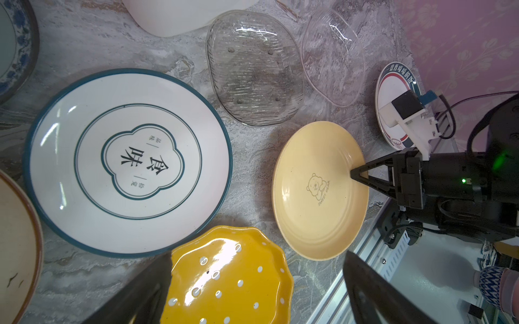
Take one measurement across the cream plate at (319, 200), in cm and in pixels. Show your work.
True size ≈ 20.1 cm
Opposite edges: (309, 124), (329, 258)
Size in pixels = √((329 − 309)² + (258 − 124)²) = 135 px
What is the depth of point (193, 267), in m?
0.214
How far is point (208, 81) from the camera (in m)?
0.238
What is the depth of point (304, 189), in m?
0.298
